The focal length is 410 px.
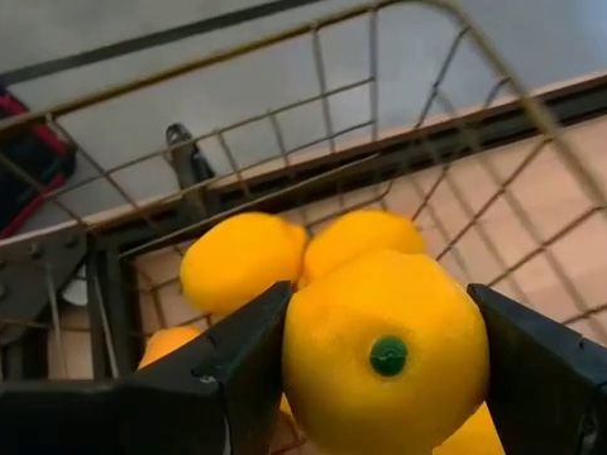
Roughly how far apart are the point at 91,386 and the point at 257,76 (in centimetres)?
129.8

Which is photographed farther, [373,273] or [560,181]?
[560,181]

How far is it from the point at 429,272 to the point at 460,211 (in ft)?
0.635

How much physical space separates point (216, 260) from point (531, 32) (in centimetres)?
139.5

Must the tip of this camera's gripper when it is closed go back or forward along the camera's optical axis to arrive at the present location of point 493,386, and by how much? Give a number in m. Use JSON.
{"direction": "back", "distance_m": 0.023}

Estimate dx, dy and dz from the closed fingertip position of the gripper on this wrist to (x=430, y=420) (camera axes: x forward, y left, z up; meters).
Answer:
(-0.030, -0.004, -0.018)

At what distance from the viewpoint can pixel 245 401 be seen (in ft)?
0.229

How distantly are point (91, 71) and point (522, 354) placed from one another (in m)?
1.675

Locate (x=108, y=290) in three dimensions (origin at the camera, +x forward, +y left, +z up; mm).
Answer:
(246, 111, -36)

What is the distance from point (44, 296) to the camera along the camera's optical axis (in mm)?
243

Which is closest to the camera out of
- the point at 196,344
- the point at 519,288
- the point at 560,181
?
the point at 196,344

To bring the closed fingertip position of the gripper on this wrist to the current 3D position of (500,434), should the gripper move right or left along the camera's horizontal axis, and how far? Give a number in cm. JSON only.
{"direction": "right", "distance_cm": 2.1}

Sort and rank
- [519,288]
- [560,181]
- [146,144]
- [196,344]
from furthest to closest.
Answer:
[146,144]
[560,181]
[519,288]
[196,344]

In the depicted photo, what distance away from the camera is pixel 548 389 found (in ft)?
0.214

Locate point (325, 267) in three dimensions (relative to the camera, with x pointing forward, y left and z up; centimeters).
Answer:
(21.4, -1.2, -2.1)

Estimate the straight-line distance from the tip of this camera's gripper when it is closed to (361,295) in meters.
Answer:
0.026

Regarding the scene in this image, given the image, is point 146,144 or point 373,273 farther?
point 146,144

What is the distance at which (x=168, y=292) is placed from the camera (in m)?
0.263

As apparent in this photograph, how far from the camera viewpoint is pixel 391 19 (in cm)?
142.2

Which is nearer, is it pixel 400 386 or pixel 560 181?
pixel 400 386

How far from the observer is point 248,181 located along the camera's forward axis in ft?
0.902

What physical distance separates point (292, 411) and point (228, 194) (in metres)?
0.199

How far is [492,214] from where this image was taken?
260 mm

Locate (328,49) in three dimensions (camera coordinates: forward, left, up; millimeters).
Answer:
(1373, -85, 596)

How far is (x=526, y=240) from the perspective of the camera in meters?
0.249

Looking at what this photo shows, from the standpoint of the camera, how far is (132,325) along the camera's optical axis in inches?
9.62

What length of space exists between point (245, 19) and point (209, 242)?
1.448m
